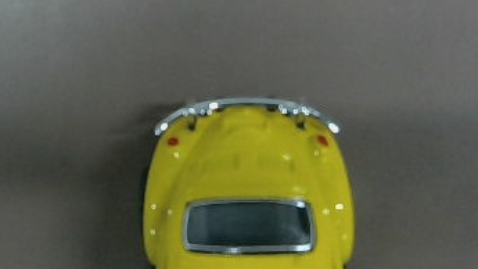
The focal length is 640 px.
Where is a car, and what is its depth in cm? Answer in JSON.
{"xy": [247, 246], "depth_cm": 13.0}
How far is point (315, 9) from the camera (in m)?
0.155
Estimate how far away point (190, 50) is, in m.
0.158
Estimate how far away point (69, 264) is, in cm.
16.7
